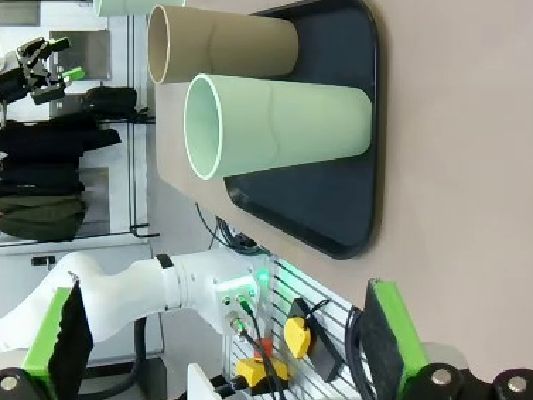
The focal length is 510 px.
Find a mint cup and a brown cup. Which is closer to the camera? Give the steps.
Mint cup: at (245, 123), depth ≈ 39.2 cm
Brown cup: at (191, 41), depth ≈ 50.7 cm
Depths: 39.2 < 50.7
Answer: mint cup
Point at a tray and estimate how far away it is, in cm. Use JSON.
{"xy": [324, 204], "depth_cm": 54.1}
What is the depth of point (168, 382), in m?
4.296
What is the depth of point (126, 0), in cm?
88.2
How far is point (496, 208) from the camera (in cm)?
32.9
